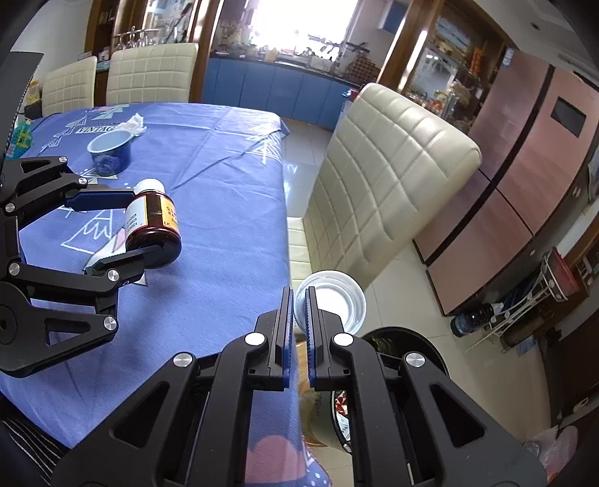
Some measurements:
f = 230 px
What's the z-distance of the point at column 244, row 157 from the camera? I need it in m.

0.39 m

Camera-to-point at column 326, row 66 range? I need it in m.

2.62 m

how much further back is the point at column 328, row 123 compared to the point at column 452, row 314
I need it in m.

1.66 m

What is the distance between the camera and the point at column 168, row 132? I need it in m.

0.39 m

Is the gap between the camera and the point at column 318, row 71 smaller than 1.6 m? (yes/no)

No

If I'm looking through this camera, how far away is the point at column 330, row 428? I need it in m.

0.23 m

